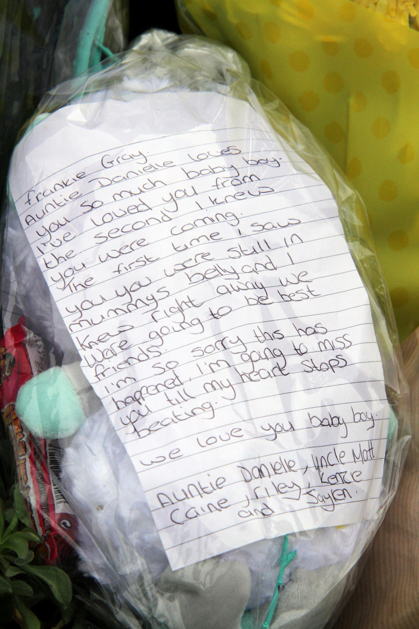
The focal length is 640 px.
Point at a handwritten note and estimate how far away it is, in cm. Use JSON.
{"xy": [209, 315], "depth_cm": 29.5}
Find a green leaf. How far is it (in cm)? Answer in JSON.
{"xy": [53, 581], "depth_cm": 27.7}
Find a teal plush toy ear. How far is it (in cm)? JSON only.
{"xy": [56, 402], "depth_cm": 29.0}
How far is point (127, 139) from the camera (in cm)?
32.5
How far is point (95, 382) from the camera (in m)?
0.290
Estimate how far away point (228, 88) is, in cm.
35.7
